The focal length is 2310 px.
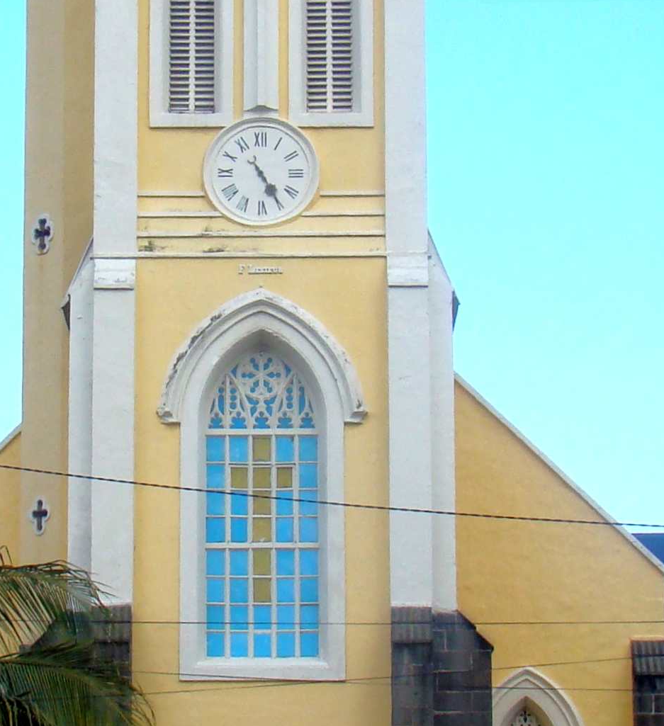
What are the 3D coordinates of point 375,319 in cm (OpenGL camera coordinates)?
(56, 56, -2973)

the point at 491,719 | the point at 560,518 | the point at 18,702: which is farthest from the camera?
the point at 560,518

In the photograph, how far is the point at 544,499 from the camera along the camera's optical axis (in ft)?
110

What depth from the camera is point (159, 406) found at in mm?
29354

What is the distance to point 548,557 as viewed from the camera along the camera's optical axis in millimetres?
33692

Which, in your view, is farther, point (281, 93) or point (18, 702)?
point (281, 93)

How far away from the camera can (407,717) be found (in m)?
27.8

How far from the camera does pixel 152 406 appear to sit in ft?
96.6

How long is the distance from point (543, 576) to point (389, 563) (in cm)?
535

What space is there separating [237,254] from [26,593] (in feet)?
34.9

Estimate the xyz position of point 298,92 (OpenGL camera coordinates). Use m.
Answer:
(-0.44, 3.57, -30.51)

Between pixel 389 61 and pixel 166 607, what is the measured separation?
7755 mm

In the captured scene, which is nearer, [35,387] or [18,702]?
[18,702]

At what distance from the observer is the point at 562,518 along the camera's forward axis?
33.8 metres

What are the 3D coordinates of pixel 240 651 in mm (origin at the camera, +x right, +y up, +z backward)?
(-1146, -3615, -28939)

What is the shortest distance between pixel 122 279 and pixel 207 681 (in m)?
5.27

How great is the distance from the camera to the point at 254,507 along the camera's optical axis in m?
29.4

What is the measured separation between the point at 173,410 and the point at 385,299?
122 inches

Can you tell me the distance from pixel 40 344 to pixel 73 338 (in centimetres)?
338

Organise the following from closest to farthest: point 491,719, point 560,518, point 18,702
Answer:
point 18,702
point 491,719
point 560,518

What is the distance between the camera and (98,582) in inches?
1122

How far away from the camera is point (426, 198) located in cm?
3019

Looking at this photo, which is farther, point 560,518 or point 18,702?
point 560,518
